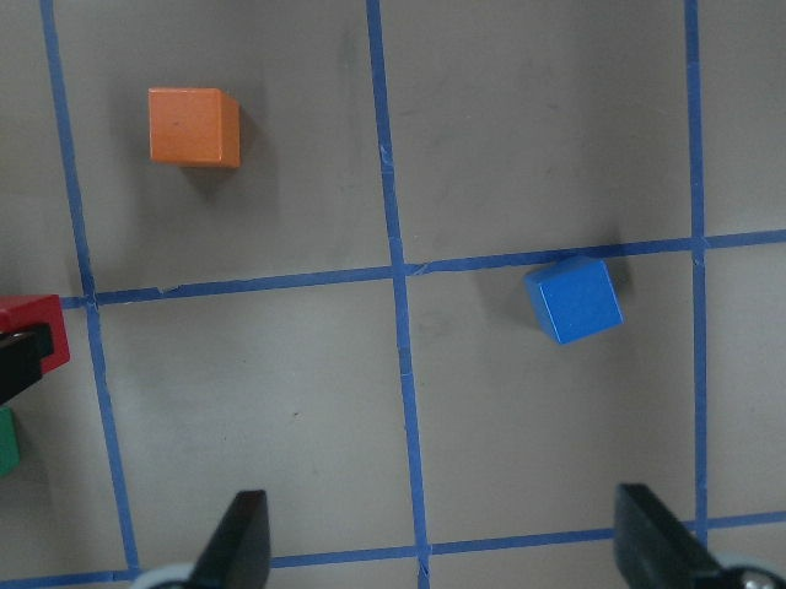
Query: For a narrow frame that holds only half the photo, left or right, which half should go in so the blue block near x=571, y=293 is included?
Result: Right.
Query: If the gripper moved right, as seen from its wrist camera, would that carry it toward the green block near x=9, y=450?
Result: No.
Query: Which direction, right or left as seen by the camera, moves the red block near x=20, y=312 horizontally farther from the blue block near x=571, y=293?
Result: Left.
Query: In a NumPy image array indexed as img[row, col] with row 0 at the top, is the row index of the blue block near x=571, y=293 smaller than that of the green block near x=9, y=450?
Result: Yes.
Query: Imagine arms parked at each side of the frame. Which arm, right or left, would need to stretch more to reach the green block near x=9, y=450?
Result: Right.
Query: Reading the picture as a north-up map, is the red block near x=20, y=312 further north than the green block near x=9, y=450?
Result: Yes.
